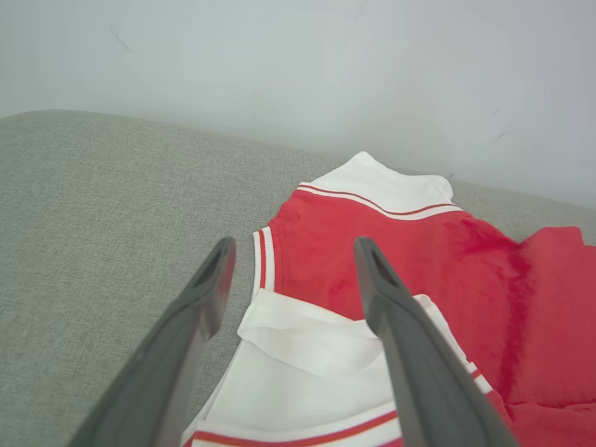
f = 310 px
Which of these is closer to the viewer: the white sleeve at column 304, row 361 or pixel column 498, row 315?
1) the white sleeve at column 304, row 361 2) pixel column 498, row 315
Answer: 1) the white sleeve at column 304, row 361
How far would I have to move to get from the white sleeve at column 304, row 361 to pixel column 498, row 315 in a straight line?
1) 21.3 centimetres 2) 15.2 centimetres
Answer: 2) 15.2 centimetres
Find the real distance, not the image one, between pixel column 498, row 428 and pixel column 497, row 236.
1) 39.8 centimetres 2) 10.7 centimetres 3) 25.7 centimetres 4) 16.6 centimetres
Answer: 3) 25.7 centimetres
